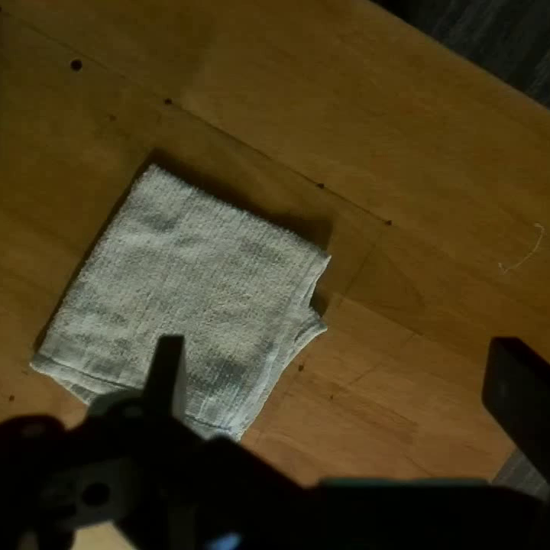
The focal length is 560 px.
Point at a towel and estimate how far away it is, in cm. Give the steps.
Pixel: (196, 272)
Edges: (84, 265), (285, 365)
Size in the image = sqrt((285 - 84)**2 + (365 - 265)**2) = 225 px
True size ~ 19.8 cm
Depth = focal length * true size / size in the image = 560 * 19.8 / 225 = 49.3 cm
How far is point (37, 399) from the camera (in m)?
0.522
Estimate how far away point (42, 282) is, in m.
0.493
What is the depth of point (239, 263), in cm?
48.2
